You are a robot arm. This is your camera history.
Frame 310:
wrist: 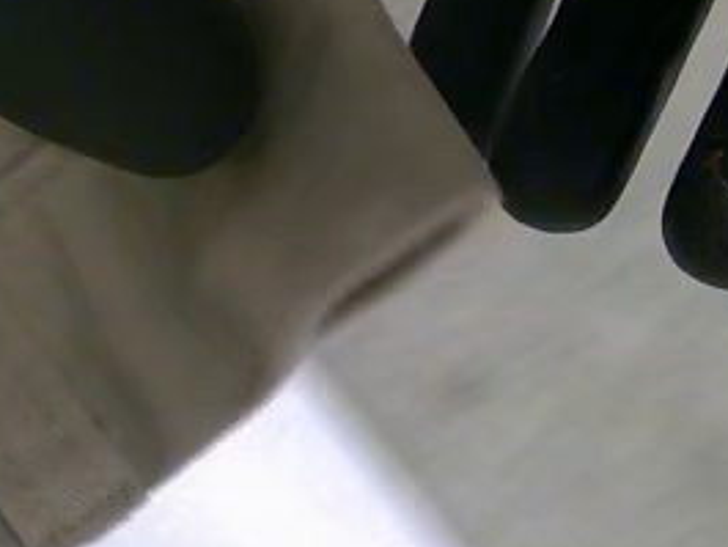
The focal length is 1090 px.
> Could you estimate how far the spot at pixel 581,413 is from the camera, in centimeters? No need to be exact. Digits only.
61
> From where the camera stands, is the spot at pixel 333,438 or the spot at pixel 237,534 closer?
spot at pixel 237,534
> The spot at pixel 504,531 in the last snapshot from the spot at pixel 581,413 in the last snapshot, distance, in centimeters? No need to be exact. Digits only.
9
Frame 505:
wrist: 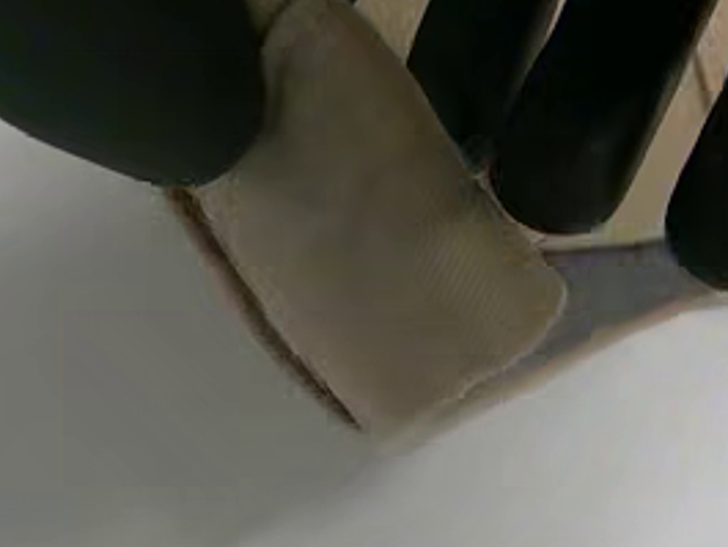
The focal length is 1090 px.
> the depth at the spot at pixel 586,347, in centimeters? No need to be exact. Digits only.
25
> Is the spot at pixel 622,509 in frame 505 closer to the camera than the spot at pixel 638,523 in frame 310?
Yes
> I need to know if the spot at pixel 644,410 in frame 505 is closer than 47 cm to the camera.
Yes
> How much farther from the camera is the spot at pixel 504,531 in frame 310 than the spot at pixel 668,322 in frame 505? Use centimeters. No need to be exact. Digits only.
36
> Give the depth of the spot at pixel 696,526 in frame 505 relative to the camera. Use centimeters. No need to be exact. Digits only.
26
